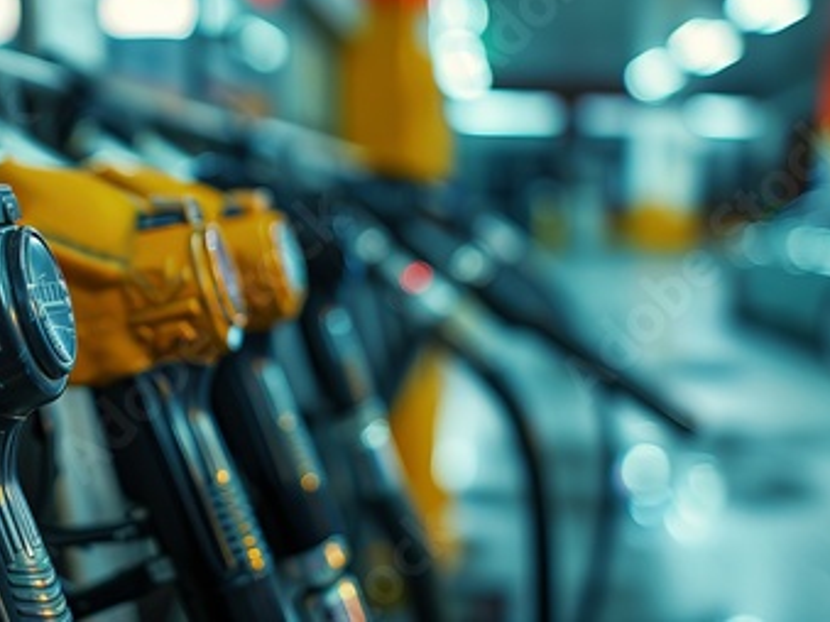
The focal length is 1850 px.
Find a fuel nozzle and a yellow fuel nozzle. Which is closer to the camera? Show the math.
Fuel nozzle: pixel (243, 233), depth ~ 86.4 cm
Yellow fuel nozzle: pixel (123, 268), depth ~ 74.6 cm
Comparison: 74.6 < 86.4
Closer: yellow fuel nozzle
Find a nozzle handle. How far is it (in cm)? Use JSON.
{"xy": [275, 454], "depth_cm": 89.5}
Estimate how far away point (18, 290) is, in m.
0.59
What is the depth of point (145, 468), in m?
0.80
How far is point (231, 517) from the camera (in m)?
0.80
